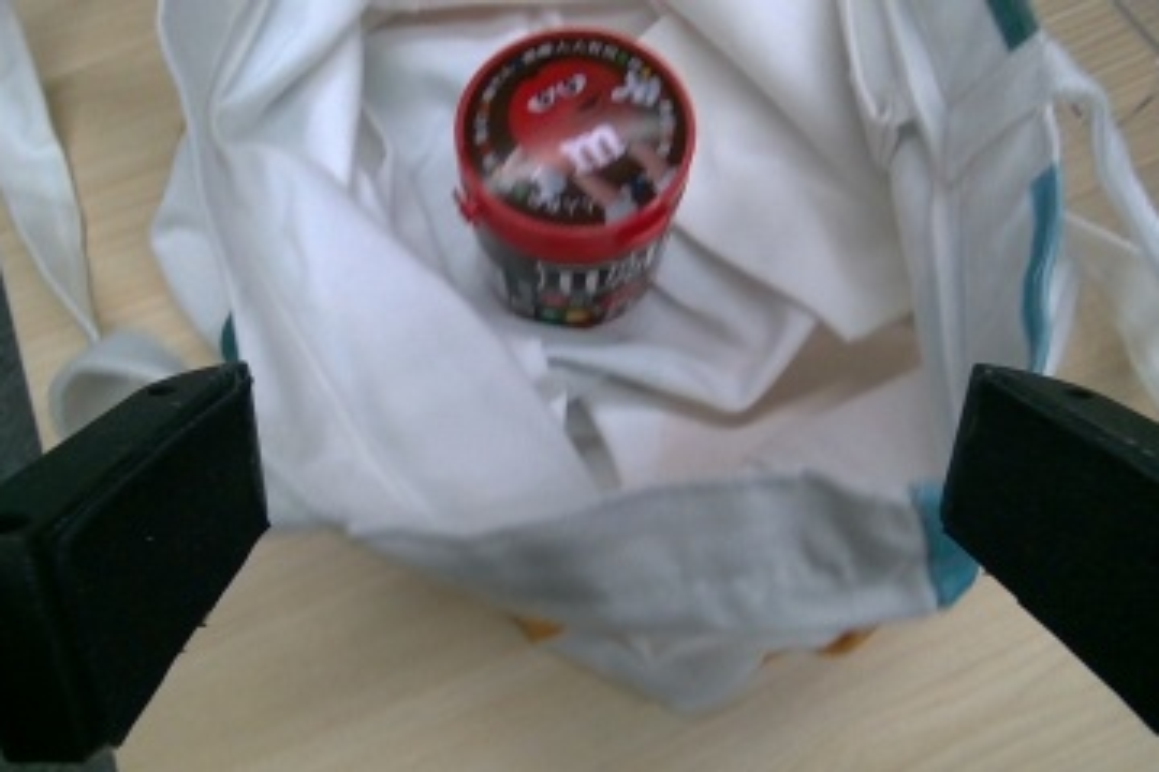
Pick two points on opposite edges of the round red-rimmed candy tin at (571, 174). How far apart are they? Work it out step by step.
Actual span ≈ 5.8 cm
Edges: (459, 150), (676, 198)
Span in the image = √((676 − 459)² + (198 − 150)²) = 222 px
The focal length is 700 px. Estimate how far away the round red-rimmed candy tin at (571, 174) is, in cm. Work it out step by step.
Depth = focal length × actual span / span in the image = 700 × 5.8 / 222 = 18.3 cm
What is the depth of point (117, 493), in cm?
6.4
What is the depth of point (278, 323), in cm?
18.2
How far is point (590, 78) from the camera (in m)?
0.186
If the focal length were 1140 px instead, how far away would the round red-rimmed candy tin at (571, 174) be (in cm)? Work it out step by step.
Depth = focal length × actual span / span in the image = 1140 × 5.8 / 222 = 29.8 cm
